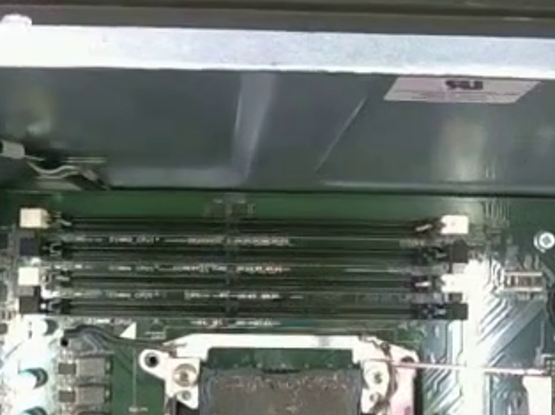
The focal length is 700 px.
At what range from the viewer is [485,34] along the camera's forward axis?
0.120m

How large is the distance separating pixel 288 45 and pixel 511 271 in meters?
0.182

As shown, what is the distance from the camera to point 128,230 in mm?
258

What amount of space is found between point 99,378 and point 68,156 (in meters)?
0.082

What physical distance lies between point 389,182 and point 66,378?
138 millimetres

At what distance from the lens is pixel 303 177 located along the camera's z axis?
0.802 feet

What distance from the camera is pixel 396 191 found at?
0.876ft

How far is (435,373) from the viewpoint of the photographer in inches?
10.25

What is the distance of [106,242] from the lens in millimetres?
256

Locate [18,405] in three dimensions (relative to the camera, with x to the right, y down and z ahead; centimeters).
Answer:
(-9.5, 7.2, 24.5)

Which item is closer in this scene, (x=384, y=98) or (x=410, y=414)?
(x=384, y=98)

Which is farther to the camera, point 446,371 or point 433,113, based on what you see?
point 446,371

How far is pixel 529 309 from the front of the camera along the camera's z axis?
268 mm

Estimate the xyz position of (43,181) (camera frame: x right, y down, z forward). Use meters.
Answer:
(-0.084, -0.009, 0.248)

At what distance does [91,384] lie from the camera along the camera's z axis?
248 millimetres

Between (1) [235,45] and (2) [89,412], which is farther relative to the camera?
(2) [89,412]

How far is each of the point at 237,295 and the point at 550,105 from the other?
13.0 cm

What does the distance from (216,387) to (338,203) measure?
0.082 meters

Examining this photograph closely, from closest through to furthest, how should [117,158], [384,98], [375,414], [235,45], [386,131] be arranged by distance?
[235,45] < [384,98] < [386,131] < [117,158] < [375,414]

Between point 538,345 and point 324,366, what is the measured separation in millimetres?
82

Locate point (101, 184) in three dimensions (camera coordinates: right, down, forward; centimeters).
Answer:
(-6.5, -0.8, 25.9)

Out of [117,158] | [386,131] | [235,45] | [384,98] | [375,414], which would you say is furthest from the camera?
[375,414]

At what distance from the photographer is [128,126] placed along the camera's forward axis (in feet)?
0.625
